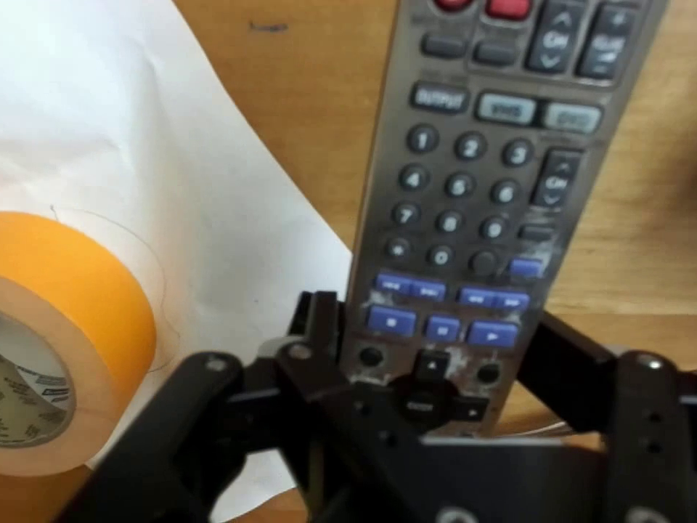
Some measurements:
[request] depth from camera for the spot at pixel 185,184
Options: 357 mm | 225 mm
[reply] 225 mm
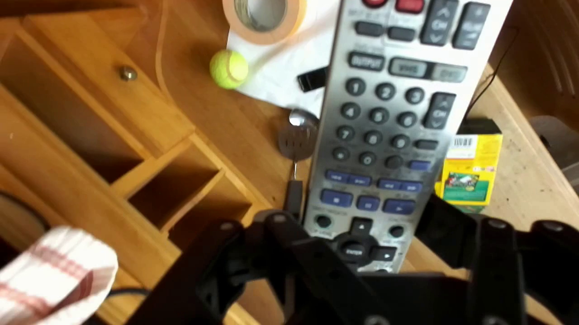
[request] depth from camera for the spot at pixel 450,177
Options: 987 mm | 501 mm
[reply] 501 mm
